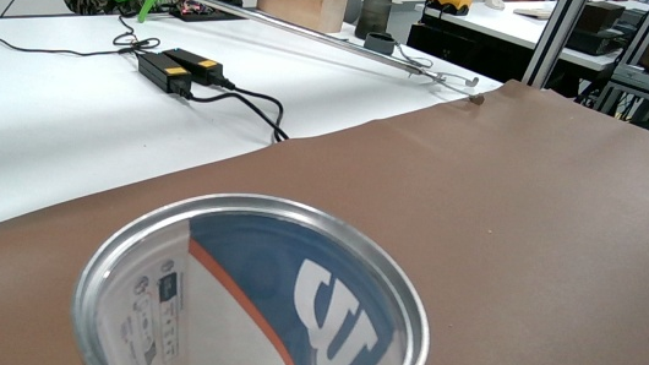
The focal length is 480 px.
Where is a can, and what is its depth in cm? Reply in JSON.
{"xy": [252, 348], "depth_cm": 16.7}
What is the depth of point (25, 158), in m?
0.533
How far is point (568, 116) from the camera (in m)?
0.879
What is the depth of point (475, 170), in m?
0.638
